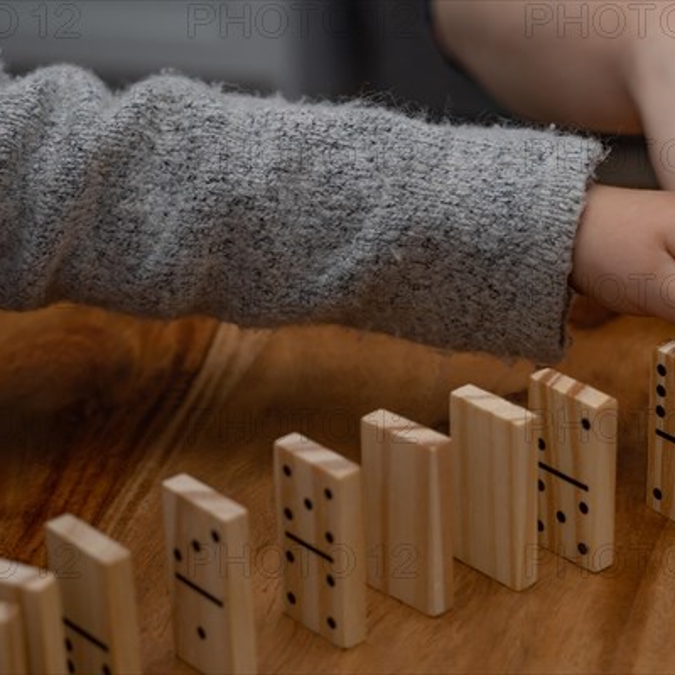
Of the surface at <603, 199> and the standing domino at <321, 539>, which is a longer way from the camera?
the surface at <603, 199>
What's the depth of the surface at <363, 118> in this frame, in metres?
about 0.612 m
How far into the scene is the surface at <259, 282>, counting from the camera, in metres?
about 0.617 m
Is the surface at <265, 394> more than 0.26 m from where the picture was taken?
yep
need distance the surface at <603, 199> to the standing domino at <321, 539>
Answer in metres.
about 0.146 m
